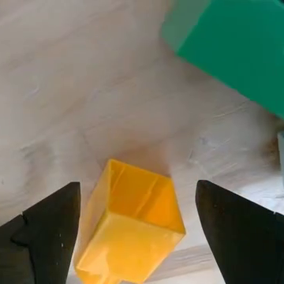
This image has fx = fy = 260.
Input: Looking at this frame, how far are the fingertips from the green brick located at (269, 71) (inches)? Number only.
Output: 2.8
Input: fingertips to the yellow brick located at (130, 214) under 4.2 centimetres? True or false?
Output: true
